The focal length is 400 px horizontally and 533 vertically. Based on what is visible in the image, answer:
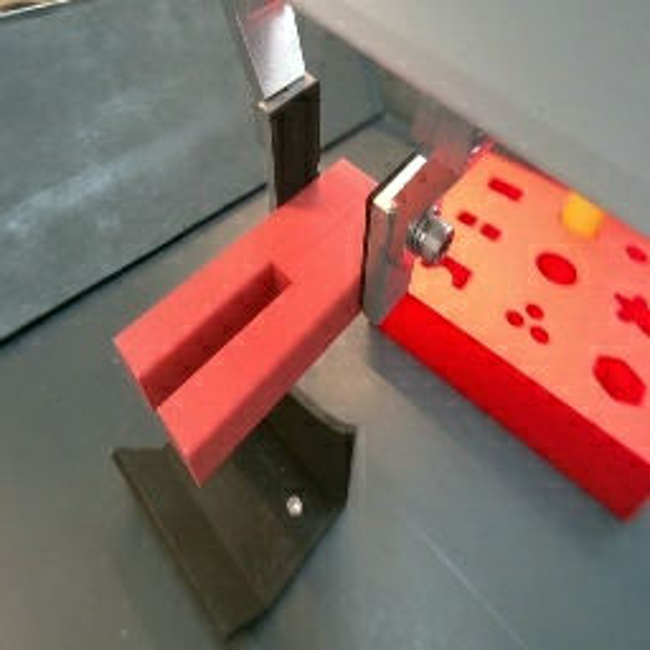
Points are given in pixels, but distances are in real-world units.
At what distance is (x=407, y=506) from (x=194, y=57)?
0.438 meters

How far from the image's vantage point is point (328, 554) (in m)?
0.265

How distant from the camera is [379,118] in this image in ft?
2.034

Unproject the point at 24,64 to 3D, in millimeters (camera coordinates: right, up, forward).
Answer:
(-281, 187, 376)

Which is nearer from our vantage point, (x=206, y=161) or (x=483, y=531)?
(x=483, y=531)

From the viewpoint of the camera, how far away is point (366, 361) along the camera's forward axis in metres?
0.356

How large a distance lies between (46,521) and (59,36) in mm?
350

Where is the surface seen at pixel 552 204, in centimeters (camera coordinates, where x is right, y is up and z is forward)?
(24.6, 9.5, 41.1)

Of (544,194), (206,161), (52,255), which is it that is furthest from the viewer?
(206,161)

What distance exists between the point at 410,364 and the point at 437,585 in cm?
14.2

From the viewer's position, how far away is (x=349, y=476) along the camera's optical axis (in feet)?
0.852

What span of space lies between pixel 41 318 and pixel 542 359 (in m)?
0.435

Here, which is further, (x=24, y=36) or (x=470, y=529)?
(x=24, y=36)

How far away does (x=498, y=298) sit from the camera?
33.1 cm

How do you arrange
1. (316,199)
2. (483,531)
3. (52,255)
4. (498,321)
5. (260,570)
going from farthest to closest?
(52,255) → (498,321) → (483,531) → (260,570) → (316,199)

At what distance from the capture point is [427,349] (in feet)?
1.132

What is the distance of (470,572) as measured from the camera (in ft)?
0.858

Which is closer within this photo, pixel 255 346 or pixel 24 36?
pixel 255 346

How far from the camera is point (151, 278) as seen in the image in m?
0.405

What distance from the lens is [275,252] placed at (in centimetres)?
14.4

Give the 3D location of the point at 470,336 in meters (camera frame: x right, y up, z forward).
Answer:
(0.120, -0.007, 0.309)

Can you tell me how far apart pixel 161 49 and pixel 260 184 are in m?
0.156

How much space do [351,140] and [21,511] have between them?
496 millimetres
